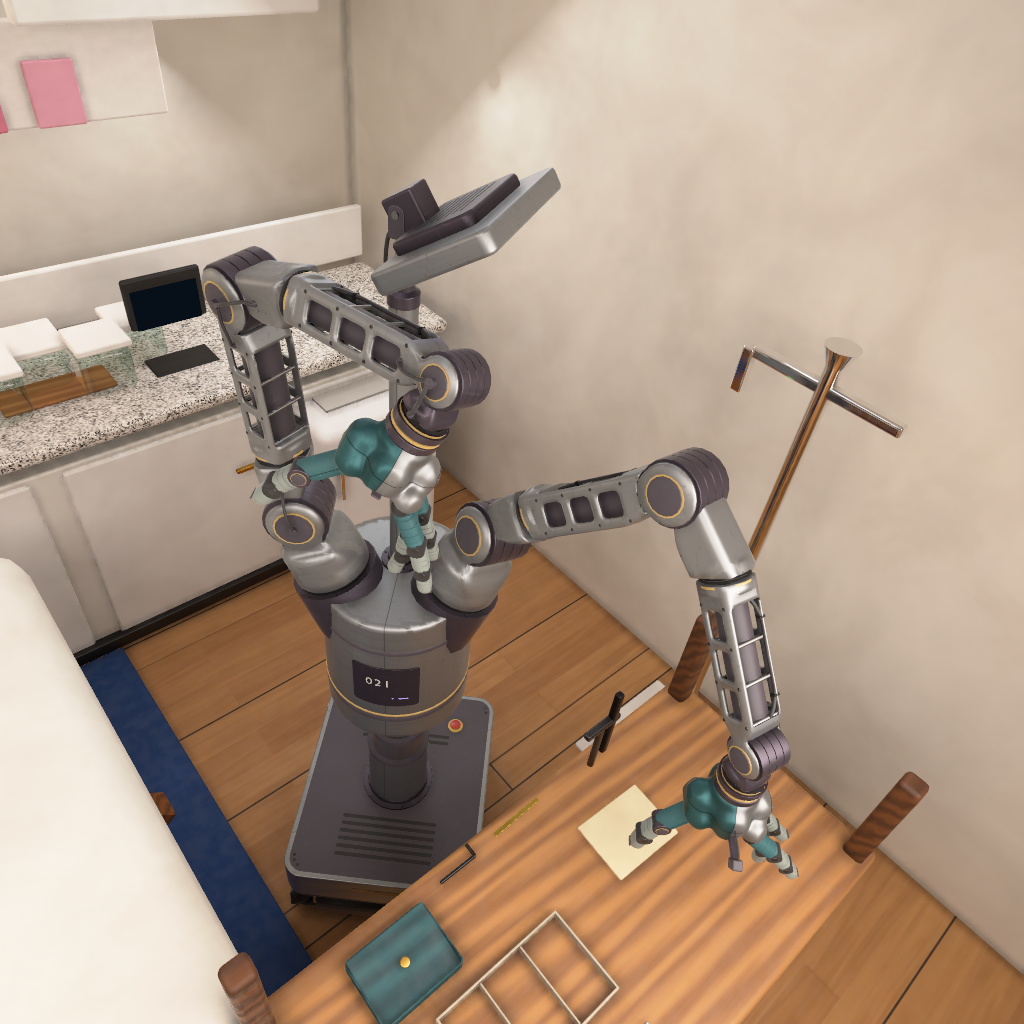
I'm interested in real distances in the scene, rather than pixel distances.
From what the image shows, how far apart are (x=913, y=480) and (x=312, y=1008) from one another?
1.82 meters

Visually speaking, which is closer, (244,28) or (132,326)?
(132,326)

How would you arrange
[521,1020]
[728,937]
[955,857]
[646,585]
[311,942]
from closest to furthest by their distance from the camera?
[521,1020]
[728,937]
[311,942]
[955,857]
[646,585]

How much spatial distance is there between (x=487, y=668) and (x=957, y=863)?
1660 millimetres

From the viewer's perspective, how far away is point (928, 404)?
190.6 cm

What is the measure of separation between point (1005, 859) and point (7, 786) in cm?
258.3

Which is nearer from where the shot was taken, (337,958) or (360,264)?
(337,958)

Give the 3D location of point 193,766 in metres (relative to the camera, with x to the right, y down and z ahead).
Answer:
(-1.058, 0.846, 2.578)

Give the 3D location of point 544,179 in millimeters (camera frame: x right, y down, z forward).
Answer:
(50, -509, 1187)

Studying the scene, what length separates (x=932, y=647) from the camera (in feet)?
7.09

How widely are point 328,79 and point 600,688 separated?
2.67 metres

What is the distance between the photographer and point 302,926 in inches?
89.22

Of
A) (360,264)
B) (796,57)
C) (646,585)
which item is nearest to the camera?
(796,57)

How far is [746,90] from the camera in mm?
1946

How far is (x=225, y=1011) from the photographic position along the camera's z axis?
1.32 meters

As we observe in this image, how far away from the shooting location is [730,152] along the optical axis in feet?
6.71

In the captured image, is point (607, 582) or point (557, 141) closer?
point (557, 141)

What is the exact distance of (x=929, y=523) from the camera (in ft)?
6.65

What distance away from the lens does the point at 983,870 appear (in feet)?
7.63

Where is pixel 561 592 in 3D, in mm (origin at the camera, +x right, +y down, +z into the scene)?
(213, 346, 3332)

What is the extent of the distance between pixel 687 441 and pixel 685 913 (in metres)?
1.45

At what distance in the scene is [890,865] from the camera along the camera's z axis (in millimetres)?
2581

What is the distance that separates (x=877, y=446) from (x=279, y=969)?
2175 millimetres
